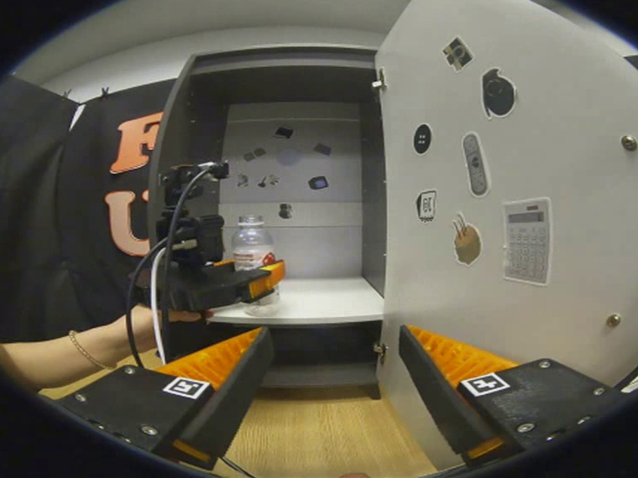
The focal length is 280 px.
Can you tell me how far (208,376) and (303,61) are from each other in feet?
1.567

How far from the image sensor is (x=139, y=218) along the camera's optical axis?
0.763m

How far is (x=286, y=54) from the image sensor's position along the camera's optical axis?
0.351 m

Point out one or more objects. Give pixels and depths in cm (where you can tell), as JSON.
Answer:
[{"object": "cabinet shelf", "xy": [314, 303], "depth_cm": 40.5}, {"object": "swung-wide cabinet door", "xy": [549, 198]}]

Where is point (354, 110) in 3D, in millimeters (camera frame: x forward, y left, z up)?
(573, -83, 352)

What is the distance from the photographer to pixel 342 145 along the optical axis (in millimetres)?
581

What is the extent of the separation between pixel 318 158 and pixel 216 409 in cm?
58.1

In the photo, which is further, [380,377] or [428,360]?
[380,377]

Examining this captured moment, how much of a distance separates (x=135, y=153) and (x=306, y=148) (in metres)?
0.658

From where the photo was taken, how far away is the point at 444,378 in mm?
82

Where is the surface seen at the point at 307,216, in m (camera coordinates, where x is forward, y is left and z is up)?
(0.591, 0.025, 0.056)

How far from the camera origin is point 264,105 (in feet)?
1.826

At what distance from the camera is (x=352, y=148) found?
1.914 ft

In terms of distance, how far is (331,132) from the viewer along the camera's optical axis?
576mm

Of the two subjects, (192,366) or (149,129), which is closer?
(192,366)

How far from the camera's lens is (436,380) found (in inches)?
3.29

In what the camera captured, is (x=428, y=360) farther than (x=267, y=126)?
No

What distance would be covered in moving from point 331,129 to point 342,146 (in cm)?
5.4
